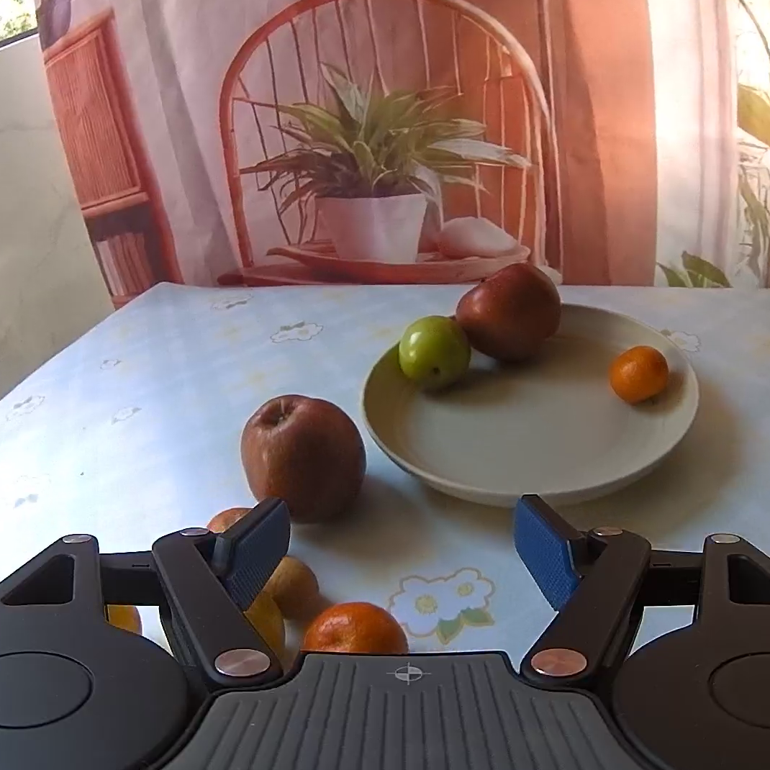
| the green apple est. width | 4.4 cm |
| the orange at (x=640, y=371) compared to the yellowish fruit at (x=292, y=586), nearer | The yellowish fruit |
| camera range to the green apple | 32.6 cm |
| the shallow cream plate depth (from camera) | 30.0 cm |
